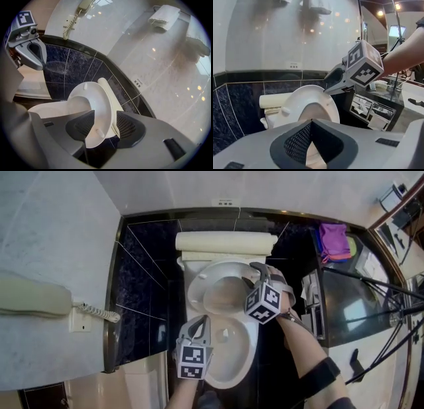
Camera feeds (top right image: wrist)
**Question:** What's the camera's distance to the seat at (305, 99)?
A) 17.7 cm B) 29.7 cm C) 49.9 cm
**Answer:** B

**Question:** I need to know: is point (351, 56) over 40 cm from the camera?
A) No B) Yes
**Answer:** A

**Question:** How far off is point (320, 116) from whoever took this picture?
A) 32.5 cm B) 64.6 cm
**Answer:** A

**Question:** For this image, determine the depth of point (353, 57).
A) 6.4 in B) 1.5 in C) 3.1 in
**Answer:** A

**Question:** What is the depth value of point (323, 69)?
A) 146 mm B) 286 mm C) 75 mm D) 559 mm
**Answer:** D

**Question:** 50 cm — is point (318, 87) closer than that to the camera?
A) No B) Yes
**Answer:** B

